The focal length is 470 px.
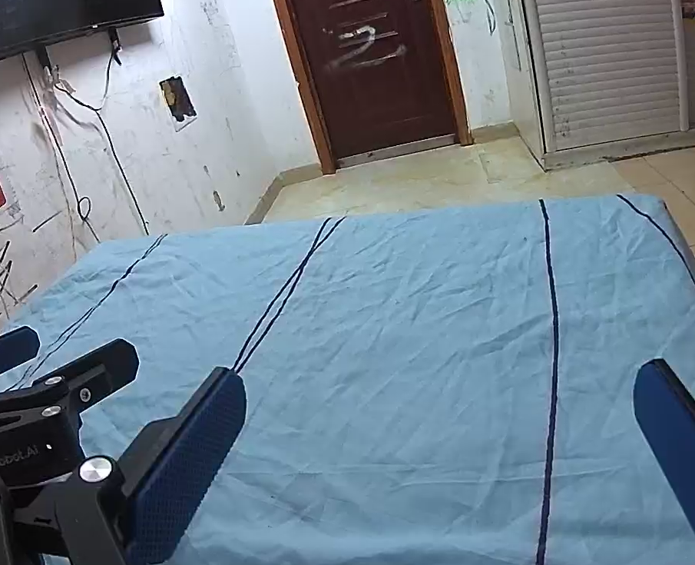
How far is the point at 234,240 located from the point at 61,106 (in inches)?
45.80

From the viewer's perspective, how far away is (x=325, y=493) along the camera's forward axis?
175 millimetres

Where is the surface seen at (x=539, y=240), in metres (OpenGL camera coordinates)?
(0.117, 0.025, -0.271)

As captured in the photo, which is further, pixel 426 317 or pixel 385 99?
pixel 385 99

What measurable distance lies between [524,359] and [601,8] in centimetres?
205.9

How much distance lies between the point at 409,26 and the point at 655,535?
264.7cm

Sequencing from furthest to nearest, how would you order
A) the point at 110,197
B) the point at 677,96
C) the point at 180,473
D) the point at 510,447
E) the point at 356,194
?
1. the point at 356,194
2. the point at 677,96
3. the point at 110,197
4. the point at 510,447
5. the point at 180,473

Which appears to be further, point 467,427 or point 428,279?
point 428,279

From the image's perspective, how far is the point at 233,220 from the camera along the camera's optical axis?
2225 mm

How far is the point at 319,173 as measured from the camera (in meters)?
2.826

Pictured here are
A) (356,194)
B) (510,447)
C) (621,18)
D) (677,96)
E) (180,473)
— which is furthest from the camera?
(356,194)

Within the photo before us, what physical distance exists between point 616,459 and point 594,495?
0.058 feet

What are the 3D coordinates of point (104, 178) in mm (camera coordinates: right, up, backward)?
(-792, 304, -1346)

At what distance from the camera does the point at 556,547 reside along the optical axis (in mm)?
124

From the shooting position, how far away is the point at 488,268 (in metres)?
0.265

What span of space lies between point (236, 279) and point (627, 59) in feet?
6.891

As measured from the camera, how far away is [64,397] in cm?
14.2

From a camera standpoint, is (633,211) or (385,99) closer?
(633,211)

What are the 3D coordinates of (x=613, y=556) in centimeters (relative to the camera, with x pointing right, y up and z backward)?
(7.7, -9.0, -11.3)

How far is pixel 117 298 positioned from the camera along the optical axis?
15.14 inches

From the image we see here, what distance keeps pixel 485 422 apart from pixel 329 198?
234.5 centimetres

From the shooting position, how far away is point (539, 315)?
22.0 centimetres

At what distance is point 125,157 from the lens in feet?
4.792
